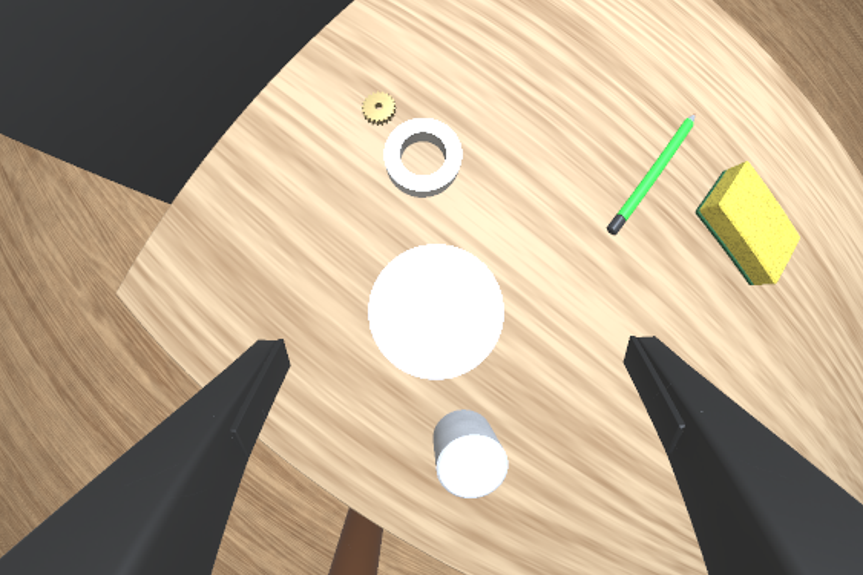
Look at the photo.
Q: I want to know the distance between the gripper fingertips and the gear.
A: 24.6 cm
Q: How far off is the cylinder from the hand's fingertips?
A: 16.0 cm
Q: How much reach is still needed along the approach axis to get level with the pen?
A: 22.6 cm
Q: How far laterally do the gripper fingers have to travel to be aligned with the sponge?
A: 23.7 cm to the right
